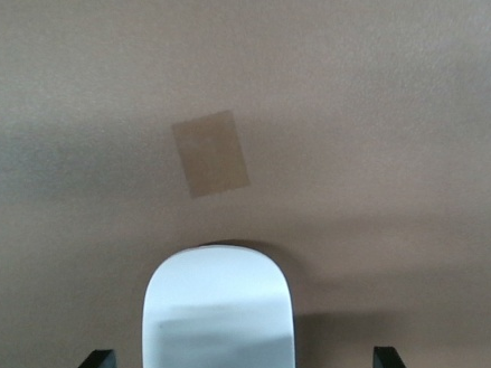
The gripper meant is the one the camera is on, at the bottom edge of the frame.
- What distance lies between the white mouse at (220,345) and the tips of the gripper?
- 11 mm.
